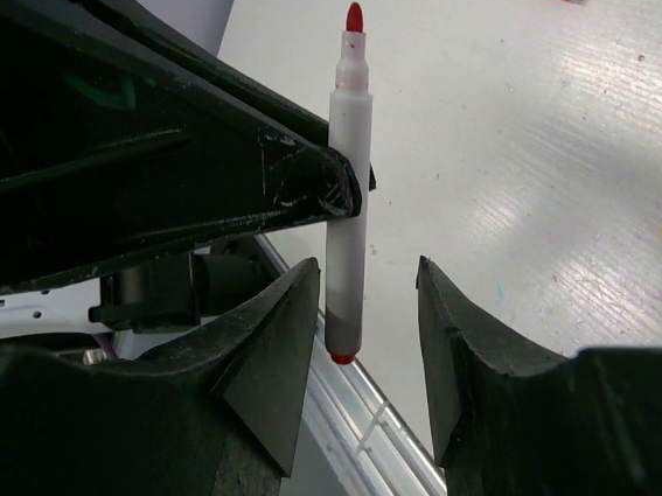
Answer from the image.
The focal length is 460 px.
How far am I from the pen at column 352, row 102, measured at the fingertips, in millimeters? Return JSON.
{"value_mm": 69}
